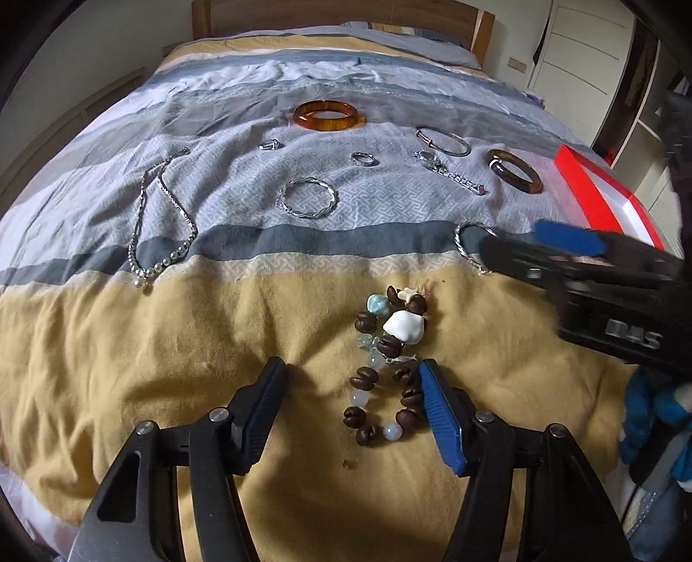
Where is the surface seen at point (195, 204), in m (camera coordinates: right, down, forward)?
(-0.110, -0.064, 0.158)

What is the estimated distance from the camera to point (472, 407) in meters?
0.076

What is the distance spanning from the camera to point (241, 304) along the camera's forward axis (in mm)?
120

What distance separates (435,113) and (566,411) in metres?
0.398

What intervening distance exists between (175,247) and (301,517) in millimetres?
157

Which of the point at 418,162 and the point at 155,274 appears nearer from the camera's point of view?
the point at 155,274

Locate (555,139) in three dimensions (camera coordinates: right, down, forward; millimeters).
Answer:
(501, -380, 422)

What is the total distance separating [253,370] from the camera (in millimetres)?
105

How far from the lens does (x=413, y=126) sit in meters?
0.268

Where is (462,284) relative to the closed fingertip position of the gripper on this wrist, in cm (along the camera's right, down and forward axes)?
(6.2, -4.0, 0.9)

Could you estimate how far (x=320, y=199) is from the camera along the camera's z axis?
0.169m

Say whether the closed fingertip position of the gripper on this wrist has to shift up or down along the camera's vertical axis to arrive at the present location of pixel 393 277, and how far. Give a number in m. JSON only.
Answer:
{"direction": "up", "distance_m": 0.044}

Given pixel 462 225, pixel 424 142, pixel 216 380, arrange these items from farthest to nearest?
pixel 424 142, pixel 462 225, pixel 216 380

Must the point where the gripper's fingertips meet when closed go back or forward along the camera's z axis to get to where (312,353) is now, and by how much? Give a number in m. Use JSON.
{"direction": "back", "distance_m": 0.019}

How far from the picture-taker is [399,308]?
0.127 meters

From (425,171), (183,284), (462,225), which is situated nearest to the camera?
(183,284)

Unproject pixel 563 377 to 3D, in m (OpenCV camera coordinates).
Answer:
(0.120, 0.047, 0.109)

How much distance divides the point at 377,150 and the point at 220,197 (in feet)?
0.468

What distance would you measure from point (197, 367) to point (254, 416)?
0.155 feet

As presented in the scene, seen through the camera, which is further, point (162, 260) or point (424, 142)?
point (424, 142)

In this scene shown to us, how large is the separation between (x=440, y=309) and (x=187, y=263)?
0.139 metres

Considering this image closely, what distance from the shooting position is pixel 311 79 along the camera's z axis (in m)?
0.366

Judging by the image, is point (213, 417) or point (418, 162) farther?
point (418, 162)

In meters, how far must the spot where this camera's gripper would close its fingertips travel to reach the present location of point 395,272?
0.053

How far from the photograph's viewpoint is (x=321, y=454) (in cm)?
8.9

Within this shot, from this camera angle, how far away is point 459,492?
7.7 cm

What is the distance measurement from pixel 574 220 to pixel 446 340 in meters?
0.248
